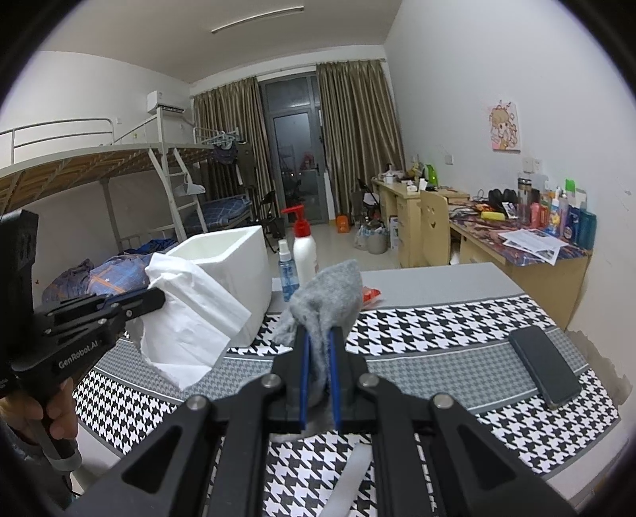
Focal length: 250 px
[request] Let me check the distance from the surface at column 153, row 223 to the surface at column 176, row 96. [cm]
[reply] 228cm.
[request] Give me the range from the camera to the surface at column 153, row 223. [cm]
[reply] 264cm.
[request] How much distance separates the camera from the surface at column 427, row 84? [cm]
[reply] 182cm.
[request] Estimate depth: the surface at column 485, row 173. [cm]
[reply] 133cm.
